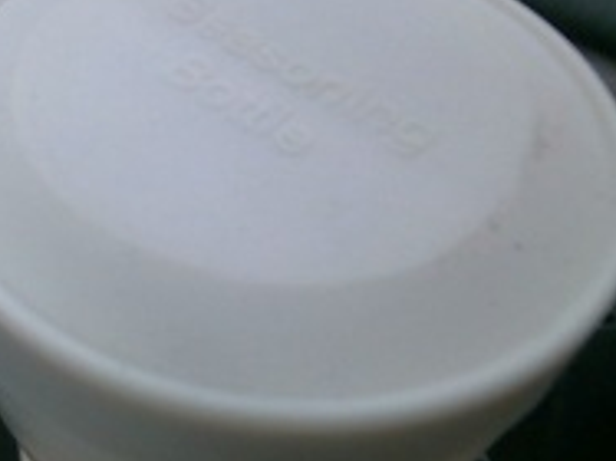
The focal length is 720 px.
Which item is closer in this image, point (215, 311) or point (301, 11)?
point (215, 311)

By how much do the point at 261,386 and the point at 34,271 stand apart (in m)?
0.018

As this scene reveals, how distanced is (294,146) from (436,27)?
2.3 cm

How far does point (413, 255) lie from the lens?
0.058 meters

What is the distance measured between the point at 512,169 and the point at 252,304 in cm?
2.6

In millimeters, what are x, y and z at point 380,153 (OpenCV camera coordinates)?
(6, -7, 63)

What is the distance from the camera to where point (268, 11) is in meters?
0.073

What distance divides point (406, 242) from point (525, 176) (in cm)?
1.3

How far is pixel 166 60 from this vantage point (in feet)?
0.216

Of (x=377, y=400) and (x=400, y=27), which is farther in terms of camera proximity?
(x=400, y=27)

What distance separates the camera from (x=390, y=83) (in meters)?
0.069

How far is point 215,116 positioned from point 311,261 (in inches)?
0.65

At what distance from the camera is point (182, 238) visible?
0.054m

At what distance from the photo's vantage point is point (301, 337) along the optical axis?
52 millimetres

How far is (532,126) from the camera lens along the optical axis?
2.69 inches

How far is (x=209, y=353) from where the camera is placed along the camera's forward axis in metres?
0.049

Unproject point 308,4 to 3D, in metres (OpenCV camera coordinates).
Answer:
(0.000, -0.023, 0.074)

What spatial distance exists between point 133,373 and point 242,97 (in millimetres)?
29

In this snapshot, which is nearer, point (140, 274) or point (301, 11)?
point (140, 274)

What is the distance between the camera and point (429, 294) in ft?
0.183

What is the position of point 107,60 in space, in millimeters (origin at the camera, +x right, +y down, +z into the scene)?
(-19, -16, 65)
